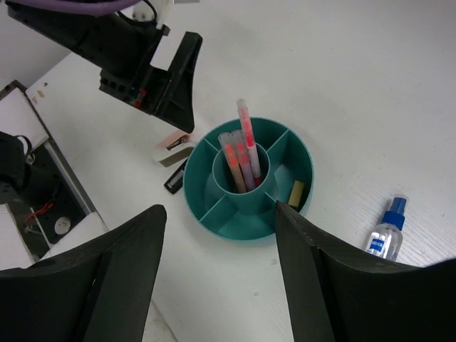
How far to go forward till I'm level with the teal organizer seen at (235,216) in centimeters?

around 11.2 centimeters

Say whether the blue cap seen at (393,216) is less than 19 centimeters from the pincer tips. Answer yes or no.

no

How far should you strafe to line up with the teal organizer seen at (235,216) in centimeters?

right by 1.4 centimeters

